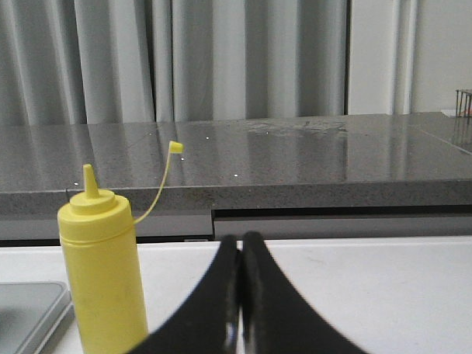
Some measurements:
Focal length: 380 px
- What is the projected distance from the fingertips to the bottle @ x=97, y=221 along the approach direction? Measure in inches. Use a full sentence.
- Looking down the gripper's axis, the fingertips are behind the bottle @ x=97, y=221 by 7.2in.
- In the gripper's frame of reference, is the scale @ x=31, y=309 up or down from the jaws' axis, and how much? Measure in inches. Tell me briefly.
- The gripper should go 8.9in down.
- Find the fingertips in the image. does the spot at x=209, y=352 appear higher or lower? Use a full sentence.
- The spot at x=209, y=352 is lower in the image.
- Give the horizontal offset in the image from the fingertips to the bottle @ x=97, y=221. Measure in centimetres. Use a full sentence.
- Seen from the wrist camera, the bottle @ x=97, y=221 is offset from the fingertips by 12.4cm left.
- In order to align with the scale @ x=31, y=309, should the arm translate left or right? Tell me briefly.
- The scale @ x=31, y=309 is positioned to the gripper's left.
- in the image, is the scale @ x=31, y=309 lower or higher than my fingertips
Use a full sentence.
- The scale @ x=31, y=309 is lower in the image.
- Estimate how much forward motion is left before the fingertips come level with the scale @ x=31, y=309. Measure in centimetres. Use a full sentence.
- The fingertips would come level with the scale @ x=31, y=309 after a forward move of 23.1cm.
